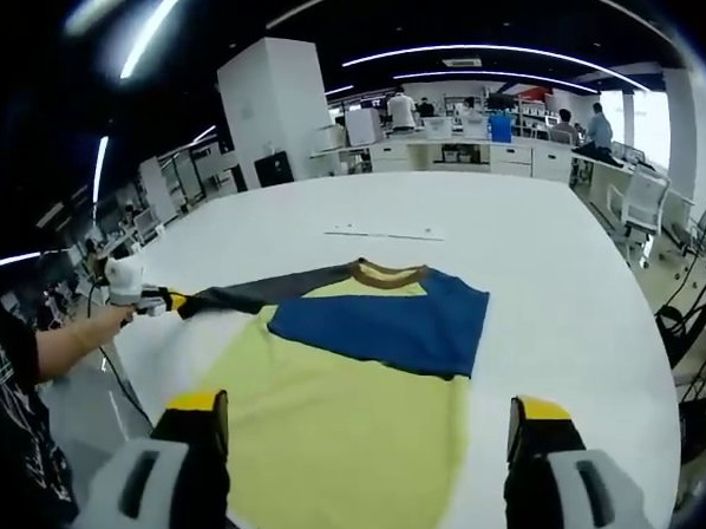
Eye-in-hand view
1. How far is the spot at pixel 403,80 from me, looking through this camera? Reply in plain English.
From the viewpoint of this photo, the spot at pixel 403,80 is 511.7 cm away.
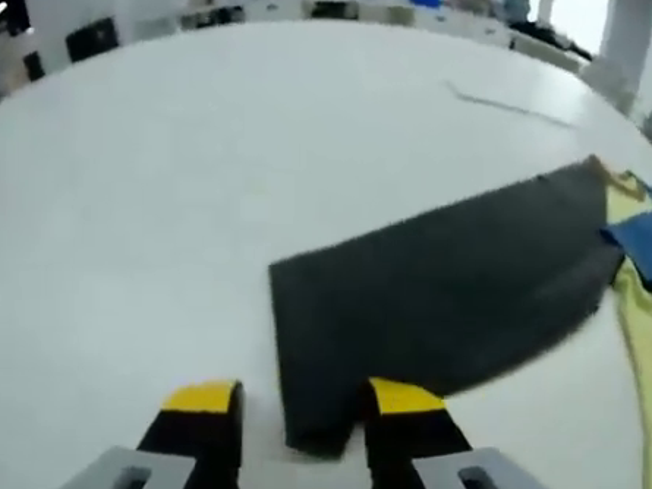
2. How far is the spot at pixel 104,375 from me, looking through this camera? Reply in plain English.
From the viewpoint of this photo, the spot at pixel 104,375 is 11.7 cm away.
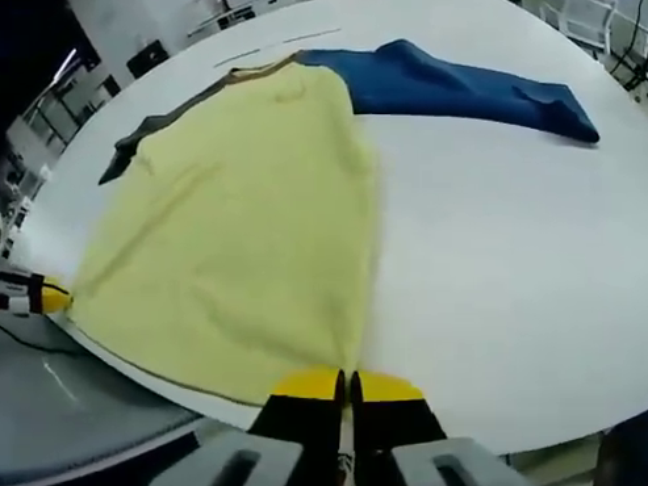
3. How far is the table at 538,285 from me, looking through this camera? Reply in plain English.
From the viewpoint of this photo, the table at 538,285 is 11.1 cm away.
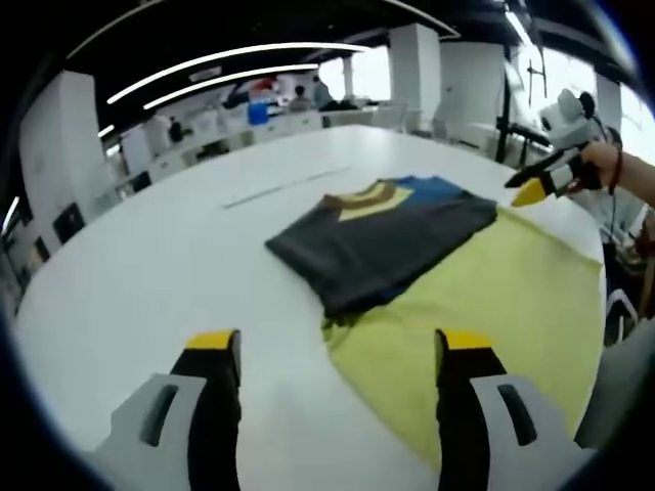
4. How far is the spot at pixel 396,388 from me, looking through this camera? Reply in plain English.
From the viewpoint of this photo, the spot at pixel 396,388 is 11.9 cm away.
